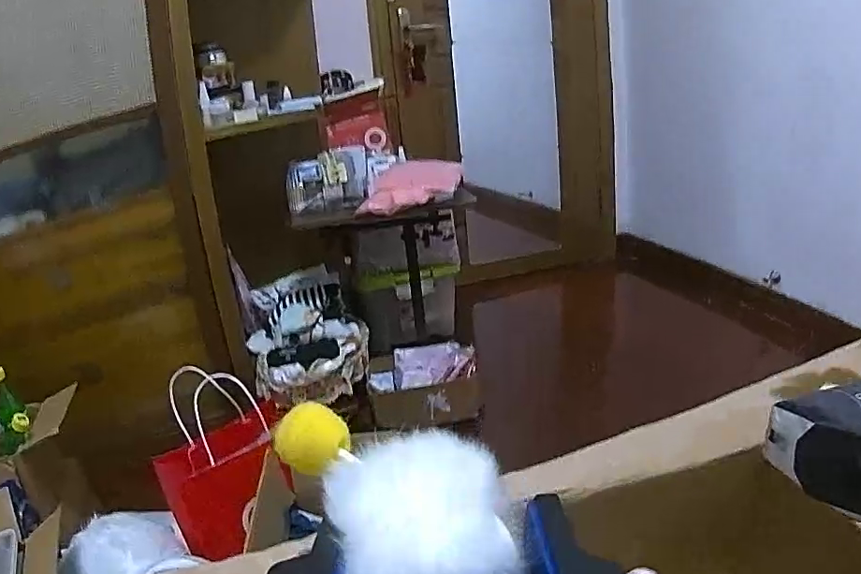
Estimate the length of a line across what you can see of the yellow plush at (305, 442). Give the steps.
Actual size: about 1.6 cm
Edge pixels: (285, 463), (335, 413)
Size in the image = sqrt((335 - 285)^2 + (463 - 413)^2) = 71 px
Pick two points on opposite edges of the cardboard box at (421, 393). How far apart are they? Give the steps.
Actual size: about 24.1 cm
Edge pixels: (369, 393), (480, 393)
Size in the image = 480 - 369 = 111 px
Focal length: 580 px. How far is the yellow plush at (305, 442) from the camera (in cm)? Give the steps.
Distance = focal length * actual size / size in the image = 580 * 1.6 / 71 = 13.1 cm
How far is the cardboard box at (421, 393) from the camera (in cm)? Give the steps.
Distance = focal length * actual size / size in the image = 580 * 24.1 / 111 = 125.9 cm
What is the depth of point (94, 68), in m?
0.86
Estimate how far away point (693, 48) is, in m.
1.58
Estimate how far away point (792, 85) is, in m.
1.29
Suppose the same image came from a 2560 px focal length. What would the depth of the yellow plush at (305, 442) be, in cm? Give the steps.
Distance = focal length * actual size / size in the image = 2560 * 1.6 / 71 = 57.7 cm
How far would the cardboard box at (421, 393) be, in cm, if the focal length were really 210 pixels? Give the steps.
Distance = focal length * actual size / size in the image = 210 * 24.1 / 111 = 45.6 cm
